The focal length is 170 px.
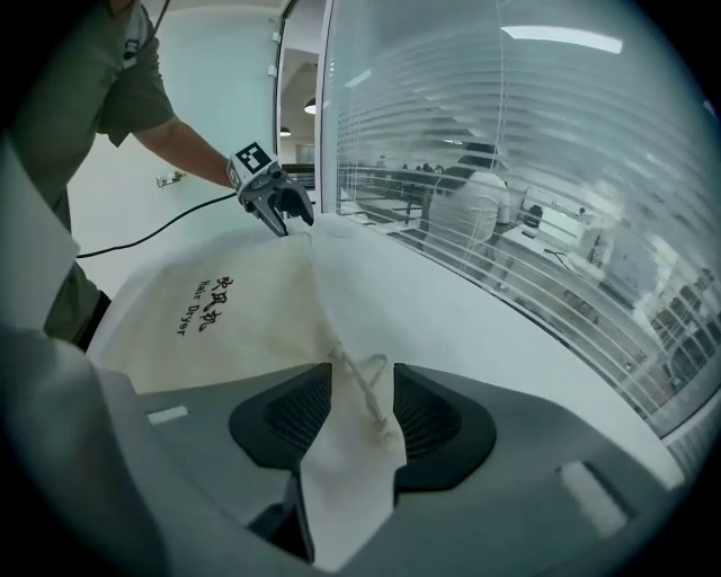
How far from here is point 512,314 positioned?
22.6 centimetres

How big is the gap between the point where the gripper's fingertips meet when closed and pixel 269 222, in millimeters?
307

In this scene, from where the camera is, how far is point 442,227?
30.2 cm

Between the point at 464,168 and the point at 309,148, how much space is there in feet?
6.270

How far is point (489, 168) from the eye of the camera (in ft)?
0.655

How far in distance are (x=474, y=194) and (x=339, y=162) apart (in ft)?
1.528

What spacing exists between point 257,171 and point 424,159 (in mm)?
319

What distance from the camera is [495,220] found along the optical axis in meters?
0.223

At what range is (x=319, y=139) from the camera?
481 mm

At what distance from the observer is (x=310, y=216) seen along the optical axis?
13.30 inches

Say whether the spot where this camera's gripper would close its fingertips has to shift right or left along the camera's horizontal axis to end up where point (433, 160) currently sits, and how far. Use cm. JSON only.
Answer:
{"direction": "right", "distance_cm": 14.4}

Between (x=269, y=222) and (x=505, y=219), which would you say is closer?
(x=505, y=219)

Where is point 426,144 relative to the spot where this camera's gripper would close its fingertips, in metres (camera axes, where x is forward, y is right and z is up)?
(0.160, 0.134, 0.328)

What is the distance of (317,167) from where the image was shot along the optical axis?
0.538 meters

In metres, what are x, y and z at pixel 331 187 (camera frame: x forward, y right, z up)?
(0.576, -0.110, 0.361)

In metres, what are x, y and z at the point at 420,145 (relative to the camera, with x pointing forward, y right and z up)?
(0.277, 0.119, 0.280)

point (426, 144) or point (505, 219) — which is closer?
point (505, 219)

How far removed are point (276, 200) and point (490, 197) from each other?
39.5 centimetres

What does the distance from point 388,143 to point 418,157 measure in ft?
0.331

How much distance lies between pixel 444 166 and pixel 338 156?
40.8cm

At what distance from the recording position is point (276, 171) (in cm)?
27.0

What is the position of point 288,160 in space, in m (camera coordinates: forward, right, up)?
(1.453, -0.748, 1.286)

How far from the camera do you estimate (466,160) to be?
0.730ft
